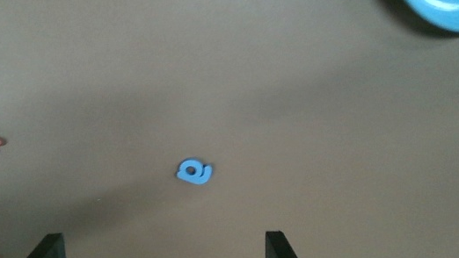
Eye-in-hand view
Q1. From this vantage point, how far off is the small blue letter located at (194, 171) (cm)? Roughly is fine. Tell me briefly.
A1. Approximately 36 cm.

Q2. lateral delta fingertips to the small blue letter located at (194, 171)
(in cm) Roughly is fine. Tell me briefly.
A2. 2 cm to the right.

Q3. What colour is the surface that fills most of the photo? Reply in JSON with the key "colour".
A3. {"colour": "greyish brown"}

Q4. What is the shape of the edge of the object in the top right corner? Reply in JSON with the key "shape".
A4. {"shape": "curved"}

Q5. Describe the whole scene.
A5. A plain greyish-brown surface fills most of the view, with a small blue letter-shaped piece lying near the middle. Part of a blue rounded object shows in the top right corner, and a tiny bit of something reddish is at the left edge. Two dark gripper tips poke in from the bottom.

